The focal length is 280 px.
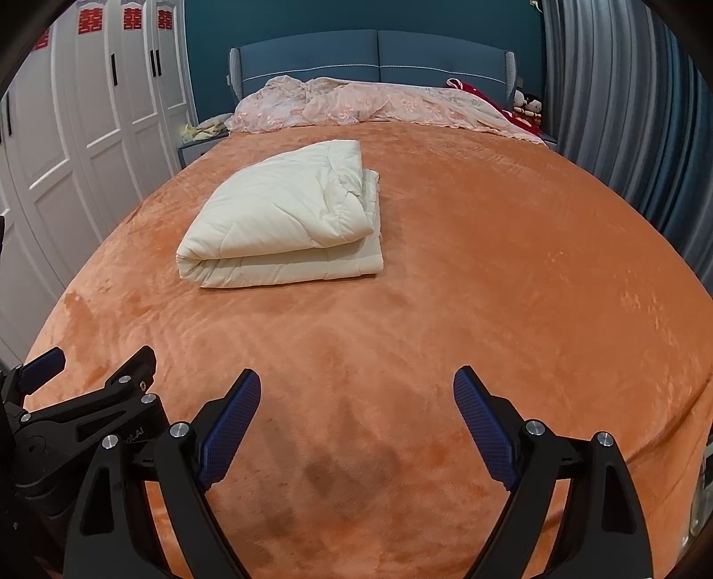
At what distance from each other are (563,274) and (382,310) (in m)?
0.290

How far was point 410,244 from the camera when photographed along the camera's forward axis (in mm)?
381

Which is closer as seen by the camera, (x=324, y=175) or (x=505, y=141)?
(x=324, y=175)

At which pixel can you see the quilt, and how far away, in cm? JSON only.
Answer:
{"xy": [285, 222], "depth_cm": 27.2}

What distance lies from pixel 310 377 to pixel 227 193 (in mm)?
257

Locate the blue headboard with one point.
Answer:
(374, 53)

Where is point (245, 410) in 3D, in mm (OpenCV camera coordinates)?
(-45, 45, 98)

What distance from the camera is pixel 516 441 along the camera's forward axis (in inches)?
2.62

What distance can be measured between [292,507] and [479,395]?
6.37 inches

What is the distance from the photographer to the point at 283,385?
231 mm

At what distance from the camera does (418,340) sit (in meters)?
0.262

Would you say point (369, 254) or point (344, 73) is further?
point (344, 73)

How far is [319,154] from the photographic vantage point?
0.364 m

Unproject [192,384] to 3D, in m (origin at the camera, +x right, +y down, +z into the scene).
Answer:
(-0.163, 0.084, 0.227)

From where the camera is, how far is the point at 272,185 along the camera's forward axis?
0.298m

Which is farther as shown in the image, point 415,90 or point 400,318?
point 415,90

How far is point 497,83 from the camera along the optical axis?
1292 millimetres

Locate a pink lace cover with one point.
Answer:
(356, 104)

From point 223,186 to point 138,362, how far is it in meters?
0.323

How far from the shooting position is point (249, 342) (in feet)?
0.874
